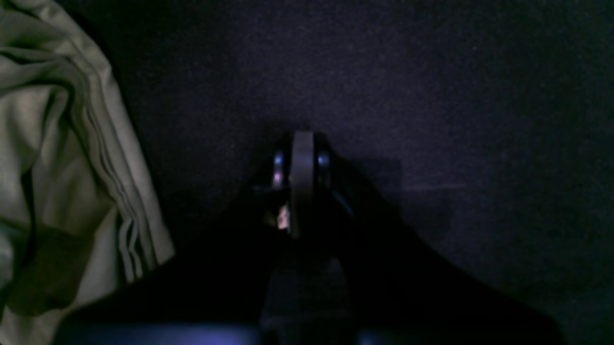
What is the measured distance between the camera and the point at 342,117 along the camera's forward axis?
0.113 metres

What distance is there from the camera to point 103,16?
11.3cm

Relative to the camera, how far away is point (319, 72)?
0.110m

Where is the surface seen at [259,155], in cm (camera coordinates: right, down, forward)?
(-2.2, -0.8, 12.0)

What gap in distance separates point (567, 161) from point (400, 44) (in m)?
0.085

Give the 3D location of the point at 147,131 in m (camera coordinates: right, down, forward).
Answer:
(-0.075, -0.020, 0.123)

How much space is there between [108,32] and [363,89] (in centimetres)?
11.4

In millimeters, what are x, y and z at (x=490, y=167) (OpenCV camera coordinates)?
(78, -2, 112)

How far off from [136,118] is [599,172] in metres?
0.203

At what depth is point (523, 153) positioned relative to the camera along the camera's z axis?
109mm

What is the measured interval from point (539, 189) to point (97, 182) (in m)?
0.199

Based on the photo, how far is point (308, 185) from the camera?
3.58 inches

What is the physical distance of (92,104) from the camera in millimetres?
115

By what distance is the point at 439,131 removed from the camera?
11.0 cm

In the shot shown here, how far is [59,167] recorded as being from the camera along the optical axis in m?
0.119

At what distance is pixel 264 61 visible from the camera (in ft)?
0.364

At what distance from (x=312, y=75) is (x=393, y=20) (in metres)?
0.037

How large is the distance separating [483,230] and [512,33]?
0.081 metres
